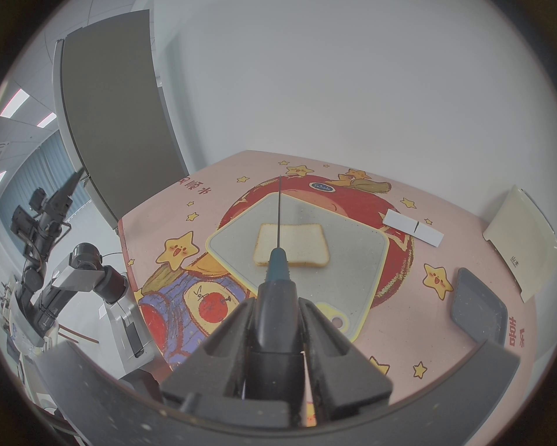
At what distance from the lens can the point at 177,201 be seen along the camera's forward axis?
355mm

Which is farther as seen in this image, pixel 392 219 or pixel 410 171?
pixel 410 171

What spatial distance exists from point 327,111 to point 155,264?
0.535 metres

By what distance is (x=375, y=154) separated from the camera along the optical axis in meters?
0.347

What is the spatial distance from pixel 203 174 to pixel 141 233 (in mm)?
275

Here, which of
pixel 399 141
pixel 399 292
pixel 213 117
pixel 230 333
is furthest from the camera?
pixel 213 117

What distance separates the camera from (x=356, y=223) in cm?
24.3

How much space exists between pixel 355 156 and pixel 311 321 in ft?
1.477

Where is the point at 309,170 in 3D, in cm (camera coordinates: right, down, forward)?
(8.8, -14.9, 41.3)

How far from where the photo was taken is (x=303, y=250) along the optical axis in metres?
0.201

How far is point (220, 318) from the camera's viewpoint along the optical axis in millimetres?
151

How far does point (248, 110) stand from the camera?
48.9 cm

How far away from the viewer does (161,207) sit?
349 millimetres

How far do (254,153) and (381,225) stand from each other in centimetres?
51.4

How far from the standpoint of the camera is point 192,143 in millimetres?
838

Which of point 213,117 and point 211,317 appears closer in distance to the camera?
point 211,317

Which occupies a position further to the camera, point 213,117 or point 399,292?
point 213,117

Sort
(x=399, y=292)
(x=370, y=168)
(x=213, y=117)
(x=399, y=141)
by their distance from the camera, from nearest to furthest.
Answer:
(x=399, y=292)
(x=399, y=141)
(x=370, y=168)
(x=213, y=117)

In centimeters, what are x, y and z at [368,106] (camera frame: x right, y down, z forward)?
(22.5, -28.9, 28.3)

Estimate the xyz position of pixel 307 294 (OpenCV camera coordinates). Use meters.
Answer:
(0.033, 0.082, 0.164)

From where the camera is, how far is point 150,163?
23.00 inches

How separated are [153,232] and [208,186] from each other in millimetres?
187

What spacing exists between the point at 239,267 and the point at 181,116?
3.527 ft
